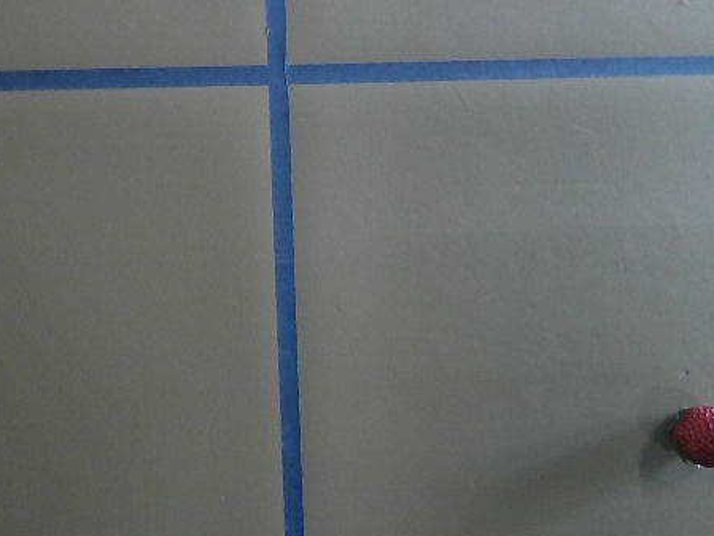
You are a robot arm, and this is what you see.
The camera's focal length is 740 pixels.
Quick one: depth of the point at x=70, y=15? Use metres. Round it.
Roughly 0.35 metres.
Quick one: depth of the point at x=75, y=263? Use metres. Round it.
Roughly 0.36 metres.
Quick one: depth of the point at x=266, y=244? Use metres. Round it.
Roughly 0.36 metres.
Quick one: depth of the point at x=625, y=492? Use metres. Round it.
Roughly 0.39 metres.
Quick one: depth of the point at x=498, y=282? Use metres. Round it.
Roughly 0.37 metres.
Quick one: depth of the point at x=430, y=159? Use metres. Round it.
Roughly 0.37 metres.
